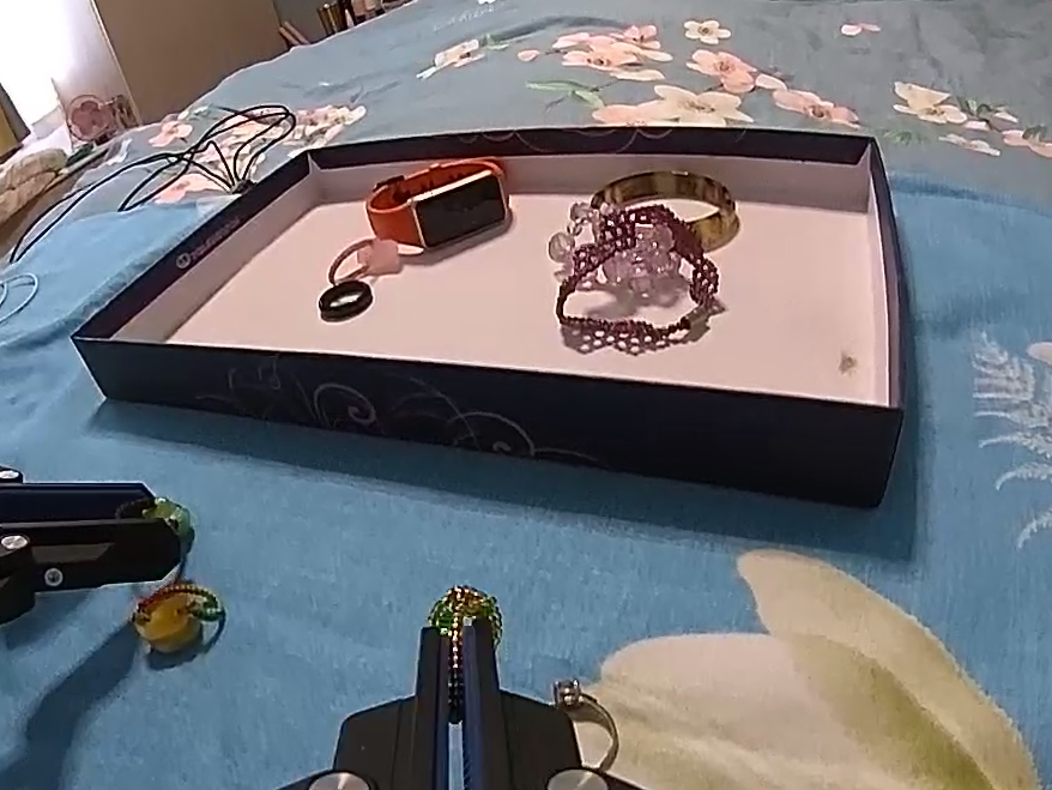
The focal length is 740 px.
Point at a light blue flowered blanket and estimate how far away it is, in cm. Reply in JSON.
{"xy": [859, 706], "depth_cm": 12.8}
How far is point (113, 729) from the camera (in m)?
0.170
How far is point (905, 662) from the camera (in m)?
0.132
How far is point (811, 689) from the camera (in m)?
0.135
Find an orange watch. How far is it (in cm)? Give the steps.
Location: (440, 203)
Edge pixels: (371, 227), (504, 183)
Span in the image = √((504 - 371)² + (227 - 183)²) = 140 px
Actual span ≈ 6.2 cm
Distance from the camera = focal length · actual span / span in the image = 740 · 6.2 / 140 = 32.8 cm
